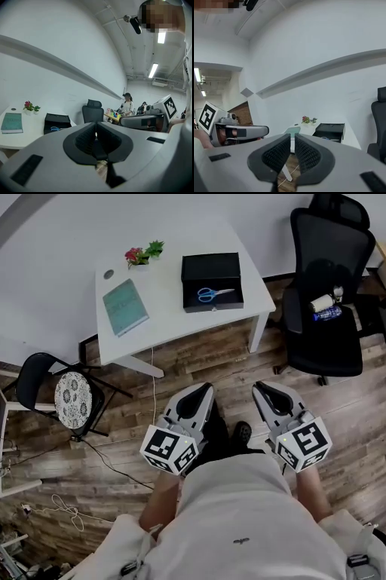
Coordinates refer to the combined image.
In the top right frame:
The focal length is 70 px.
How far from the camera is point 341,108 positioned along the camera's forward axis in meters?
0.724

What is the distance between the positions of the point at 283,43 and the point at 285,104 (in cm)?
98.1

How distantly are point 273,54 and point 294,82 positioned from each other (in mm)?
584

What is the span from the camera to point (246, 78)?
1.247m

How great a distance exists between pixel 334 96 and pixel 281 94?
0.809m

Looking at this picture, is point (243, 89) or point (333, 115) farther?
point (243, 89)

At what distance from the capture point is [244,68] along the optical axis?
4.159ft

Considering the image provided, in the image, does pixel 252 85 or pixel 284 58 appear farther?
pixel 252 85

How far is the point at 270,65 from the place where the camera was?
1.075m

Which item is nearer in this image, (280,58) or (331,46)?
(331,46)

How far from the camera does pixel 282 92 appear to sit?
114.7 centimetres

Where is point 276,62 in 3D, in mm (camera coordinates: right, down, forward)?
(-216, -529, 1010)

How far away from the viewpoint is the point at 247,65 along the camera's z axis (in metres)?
1.345

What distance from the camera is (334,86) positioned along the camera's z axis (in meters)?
0.758

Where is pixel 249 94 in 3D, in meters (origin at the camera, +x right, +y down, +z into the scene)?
(-0.863, -0.042, 1.363)

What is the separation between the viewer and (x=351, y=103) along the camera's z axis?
2.157ft

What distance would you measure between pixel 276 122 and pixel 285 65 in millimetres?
1030

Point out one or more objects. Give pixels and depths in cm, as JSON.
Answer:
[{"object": "box", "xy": [329, 130], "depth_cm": 45.8}]
